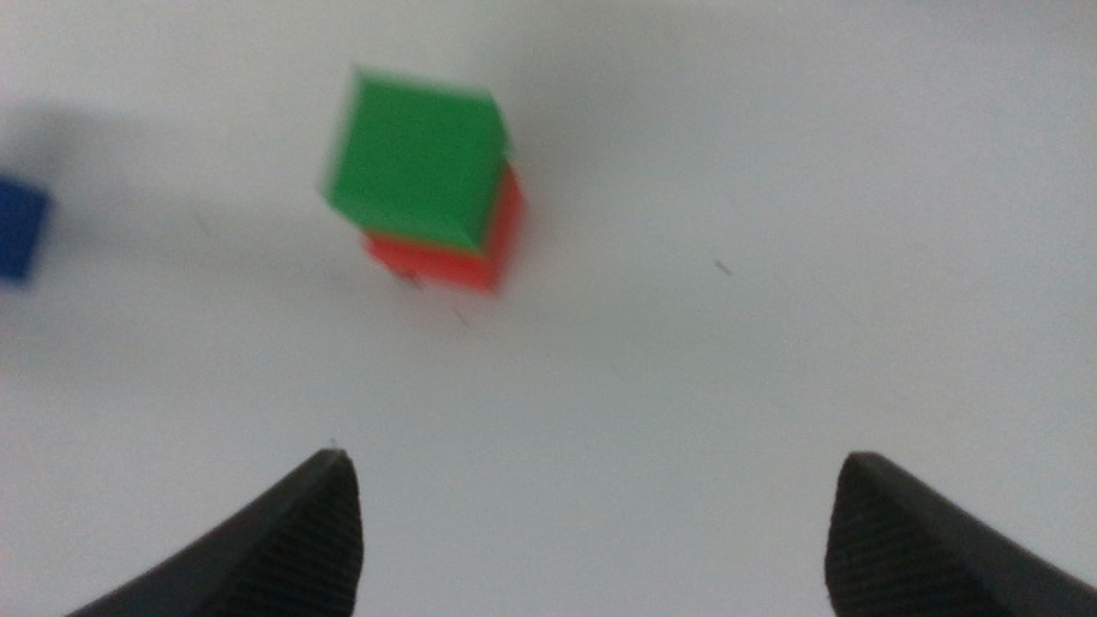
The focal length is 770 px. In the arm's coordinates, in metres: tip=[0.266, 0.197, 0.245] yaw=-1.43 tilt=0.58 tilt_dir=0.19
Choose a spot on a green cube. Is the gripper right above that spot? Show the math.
Green cube: at (417, 170)
Where the gripper would land: (580, 505)
Error right in the image ≈ -0.054 m
Error up in the image ≈ 0.111 m
Image right, in the arm's axes = (cos(yaw), sin(yaw)) = (cos(-1.43), sin(-1.43)) = (0.140, -0.990)
Image up, in the arm's axes = (-sin(yaw), cos(yaw)) = (0.990, 0.140)
Move = error right × image right + error up × image up = -0.054 × (0.140, -0.990) + 0.111 × (0.990, 0.140) = (0.102, 0.069) m
Target = tip + move = (0.266, 0.197) + (0.102, 0.069) = (0.368, 0.266) m
Distance to move = √(0.102² + 0.069²) = 0.123 m
Lined up (within 0.02 m)? 0.123 ≥ 0.02, so no
